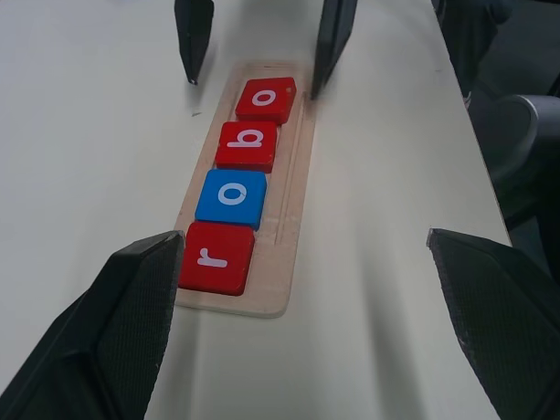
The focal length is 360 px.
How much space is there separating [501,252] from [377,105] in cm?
15.2

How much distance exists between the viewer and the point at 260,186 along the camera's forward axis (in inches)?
6.94

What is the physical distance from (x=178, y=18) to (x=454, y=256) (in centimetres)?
18.4

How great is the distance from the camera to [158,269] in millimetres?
85

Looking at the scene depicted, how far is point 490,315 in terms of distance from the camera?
76 mm

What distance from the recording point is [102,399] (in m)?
0.061

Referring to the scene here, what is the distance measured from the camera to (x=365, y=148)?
0.195m

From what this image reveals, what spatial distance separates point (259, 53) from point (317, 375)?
20.7 cm

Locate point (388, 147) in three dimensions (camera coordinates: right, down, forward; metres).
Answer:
(0.058, -0.034, 0.194)

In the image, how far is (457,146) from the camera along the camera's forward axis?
0.628 ft

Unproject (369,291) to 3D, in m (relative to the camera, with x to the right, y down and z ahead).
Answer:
(0.038, 0.035, 0.152)

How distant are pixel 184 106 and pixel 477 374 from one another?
0.208 m

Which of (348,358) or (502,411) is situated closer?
(502,411)

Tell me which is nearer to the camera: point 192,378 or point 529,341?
point 529,341

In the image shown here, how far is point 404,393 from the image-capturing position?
13.0cm

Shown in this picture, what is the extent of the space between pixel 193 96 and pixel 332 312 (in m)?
0.163

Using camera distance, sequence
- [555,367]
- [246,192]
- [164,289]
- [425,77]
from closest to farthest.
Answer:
1. [555,367]
2. [164,289]
3. [246,192]
4. [425,77]

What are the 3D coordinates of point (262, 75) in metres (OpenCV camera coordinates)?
(-0.011, -0.088, 0.234)

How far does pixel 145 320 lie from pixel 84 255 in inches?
4.70

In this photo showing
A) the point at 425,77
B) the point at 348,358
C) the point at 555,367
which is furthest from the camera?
the point at 425,77

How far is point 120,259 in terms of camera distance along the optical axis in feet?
0.251

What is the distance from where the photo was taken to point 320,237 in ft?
0.550

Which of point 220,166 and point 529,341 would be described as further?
point 220,166
